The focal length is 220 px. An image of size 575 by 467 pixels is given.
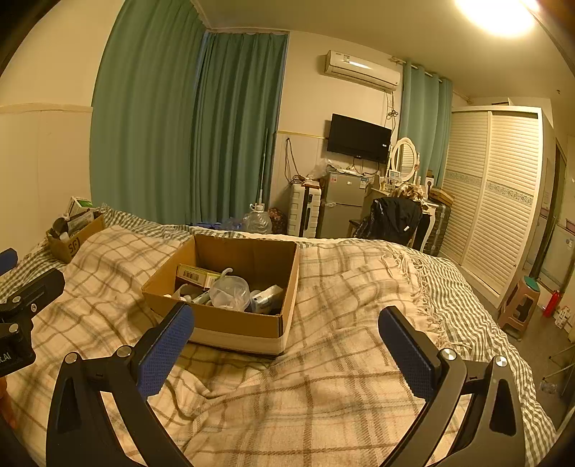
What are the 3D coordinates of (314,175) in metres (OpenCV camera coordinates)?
(0.292, -0.702, 2.282)

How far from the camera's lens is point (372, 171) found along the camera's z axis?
2.349 meters

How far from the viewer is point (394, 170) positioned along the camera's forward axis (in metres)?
2.270

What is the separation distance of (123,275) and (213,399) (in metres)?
0.296

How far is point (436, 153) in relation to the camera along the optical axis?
2.237 metres

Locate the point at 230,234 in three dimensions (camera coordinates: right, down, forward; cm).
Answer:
(-18.2, -2.1, 70.0)

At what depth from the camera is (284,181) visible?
237.8cm

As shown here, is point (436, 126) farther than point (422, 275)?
Yes

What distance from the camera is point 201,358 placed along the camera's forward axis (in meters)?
0.295

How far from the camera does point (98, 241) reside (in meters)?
0.399

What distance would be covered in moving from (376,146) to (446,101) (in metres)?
1.384

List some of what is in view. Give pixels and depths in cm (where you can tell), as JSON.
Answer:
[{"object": "checked bedspread", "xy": [464, 287], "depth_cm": 49.7}, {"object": "stool", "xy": [521, 302]}]

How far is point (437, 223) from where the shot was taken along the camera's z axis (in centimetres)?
221.3

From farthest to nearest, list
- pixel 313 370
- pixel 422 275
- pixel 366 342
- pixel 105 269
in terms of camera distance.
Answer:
1. pixel 422 275
2. pixel 105 269
3. pixel 366 342
4. pixel 313 370

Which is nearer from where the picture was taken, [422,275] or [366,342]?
[366,342]

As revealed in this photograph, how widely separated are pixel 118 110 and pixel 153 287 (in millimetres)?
1218

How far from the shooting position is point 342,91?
2.014 m

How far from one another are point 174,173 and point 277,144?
3.687 feet
